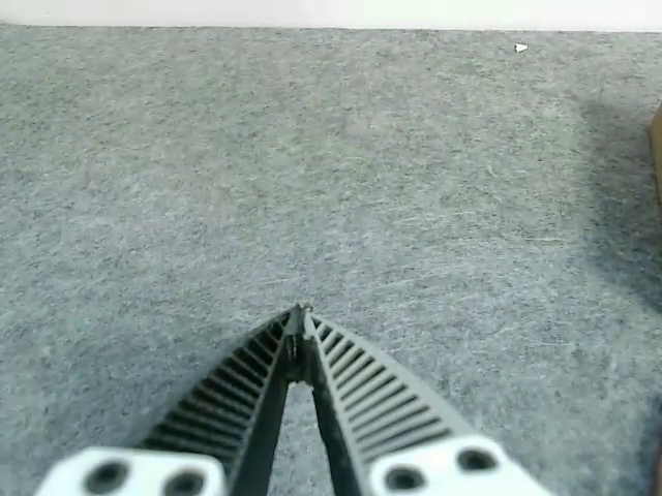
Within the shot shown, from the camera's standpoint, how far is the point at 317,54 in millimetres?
386

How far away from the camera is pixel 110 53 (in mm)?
413

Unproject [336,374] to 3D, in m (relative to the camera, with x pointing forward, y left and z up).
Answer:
(0.103, -0.001, -0.028)

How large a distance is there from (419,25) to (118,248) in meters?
0.308

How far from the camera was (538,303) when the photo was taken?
21.7 cm

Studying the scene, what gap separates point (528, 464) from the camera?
17.3cm

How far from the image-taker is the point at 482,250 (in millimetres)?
240

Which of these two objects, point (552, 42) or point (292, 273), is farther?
point (552, 42)

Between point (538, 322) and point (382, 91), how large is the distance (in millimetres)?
208

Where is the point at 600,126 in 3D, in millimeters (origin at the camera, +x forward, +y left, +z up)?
(300, -173, 78)

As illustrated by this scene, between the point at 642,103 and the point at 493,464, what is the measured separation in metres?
0.328

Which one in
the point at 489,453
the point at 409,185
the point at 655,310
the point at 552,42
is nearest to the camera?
the point at 489,453

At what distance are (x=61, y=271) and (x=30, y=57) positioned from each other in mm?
281

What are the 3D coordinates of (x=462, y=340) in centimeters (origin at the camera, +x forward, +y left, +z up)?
(20.7, -5.9, -4.1)

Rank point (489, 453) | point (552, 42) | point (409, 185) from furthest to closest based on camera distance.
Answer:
point (552, 42), point (409, 185), point (489, 453)

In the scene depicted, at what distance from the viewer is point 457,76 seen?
35.0 cm

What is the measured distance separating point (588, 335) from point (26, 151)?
36.3 cm

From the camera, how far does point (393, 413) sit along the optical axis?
89 mm

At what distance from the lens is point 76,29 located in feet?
1.478

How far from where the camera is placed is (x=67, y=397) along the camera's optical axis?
0.668 ft

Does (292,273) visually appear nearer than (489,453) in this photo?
No

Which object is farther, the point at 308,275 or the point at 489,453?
the point at 308,275

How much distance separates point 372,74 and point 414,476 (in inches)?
13.06
